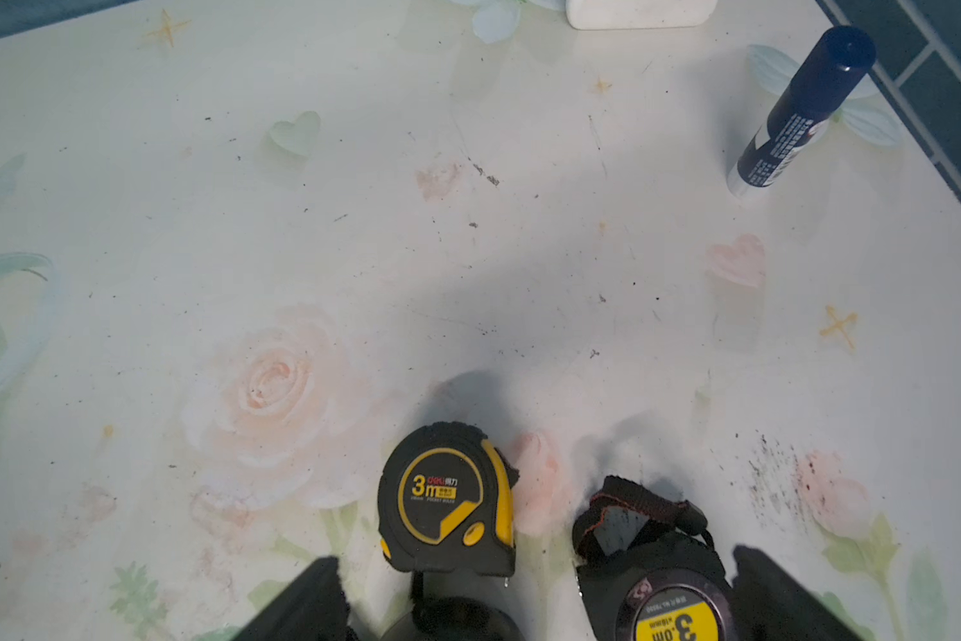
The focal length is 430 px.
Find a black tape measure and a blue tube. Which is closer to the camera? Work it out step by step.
Black tape measure: pixel (655, 591), depth ≈ 17.6 cm
Blue tube: pixel (839, 61), depth ≈ 19.7 cm
Compare the depths: 17.6 < 19.7
Closer to the camera: black tape measure
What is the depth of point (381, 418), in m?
0.241
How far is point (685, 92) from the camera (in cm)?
30.9
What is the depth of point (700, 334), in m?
0.257
